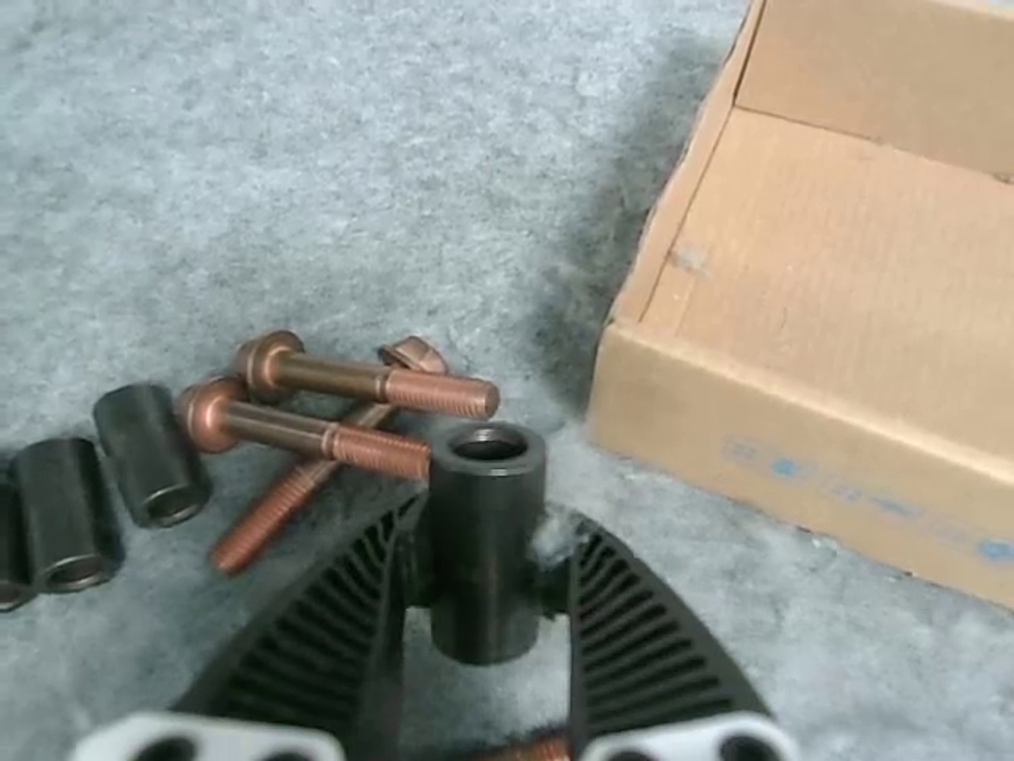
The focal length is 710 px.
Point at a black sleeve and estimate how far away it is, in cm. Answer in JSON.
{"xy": [484, 531], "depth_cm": 11.1}
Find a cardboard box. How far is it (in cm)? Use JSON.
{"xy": [840, 317], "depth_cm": 20.9}
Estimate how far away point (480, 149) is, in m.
0.248
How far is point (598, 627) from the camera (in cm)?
9.7
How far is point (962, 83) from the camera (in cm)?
21.9
